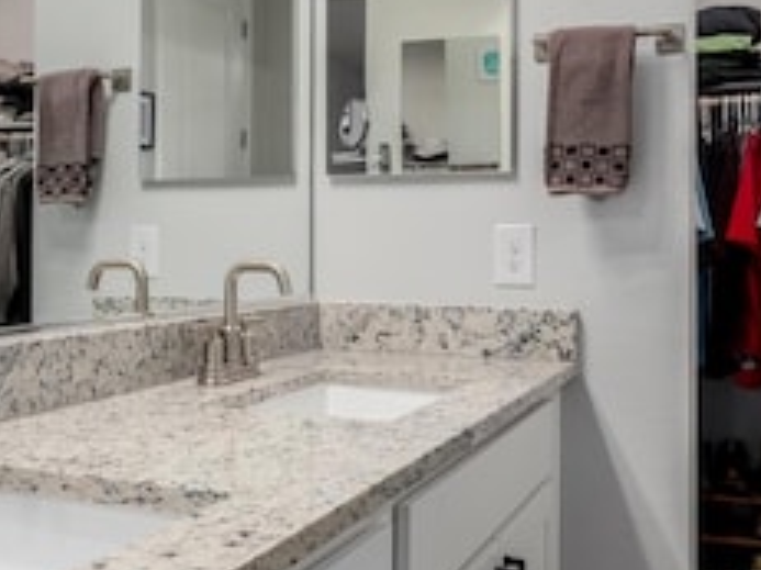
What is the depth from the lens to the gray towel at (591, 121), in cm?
166.1
